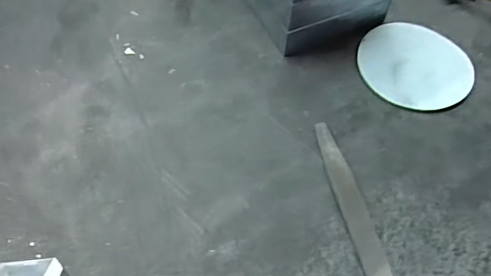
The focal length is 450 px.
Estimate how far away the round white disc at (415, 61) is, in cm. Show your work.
Endpoints: (357, 68), (474, 68)
Physical size ≈ 12.3 cm
Size in the image = 474 − 357 = 117 px
Distance = focal length × physical size / size in the image = 450 × 12.3 / 117 = 47.3 cm
